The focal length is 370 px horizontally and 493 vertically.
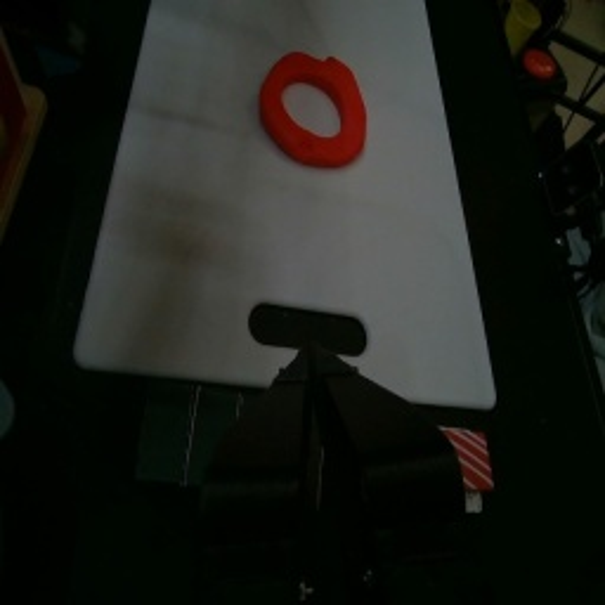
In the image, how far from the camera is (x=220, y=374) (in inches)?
8.94

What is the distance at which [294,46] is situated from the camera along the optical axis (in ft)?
1.080

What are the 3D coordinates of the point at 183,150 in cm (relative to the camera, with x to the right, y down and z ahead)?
(-8.8, -8.5, 26.9)

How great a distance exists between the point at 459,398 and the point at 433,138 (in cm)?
18.0

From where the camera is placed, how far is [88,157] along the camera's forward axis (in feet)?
0.817

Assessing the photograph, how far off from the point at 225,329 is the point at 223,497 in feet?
0.558

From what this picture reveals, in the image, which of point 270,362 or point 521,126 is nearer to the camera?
point 270,362

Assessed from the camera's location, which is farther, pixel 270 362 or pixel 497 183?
pixel 497 183

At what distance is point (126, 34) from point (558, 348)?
0.393 meters

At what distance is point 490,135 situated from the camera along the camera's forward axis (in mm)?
357

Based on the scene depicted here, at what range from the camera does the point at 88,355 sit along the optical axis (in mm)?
212

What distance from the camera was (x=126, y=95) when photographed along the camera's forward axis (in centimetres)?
27.1

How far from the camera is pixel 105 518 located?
191mm

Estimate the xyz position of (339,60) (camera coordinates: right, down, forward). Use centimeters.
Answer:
(3.2, -16.8, 33.6)

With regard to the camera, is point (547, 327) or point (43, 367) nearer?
point (43, 367)

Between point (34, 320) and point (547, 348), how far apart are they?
36.1 cm

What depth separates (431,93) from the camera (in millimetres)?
354

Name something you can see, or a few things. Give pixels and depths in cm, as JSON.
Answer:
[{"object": "white board", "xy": [213, 237], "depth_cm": 25.3}]
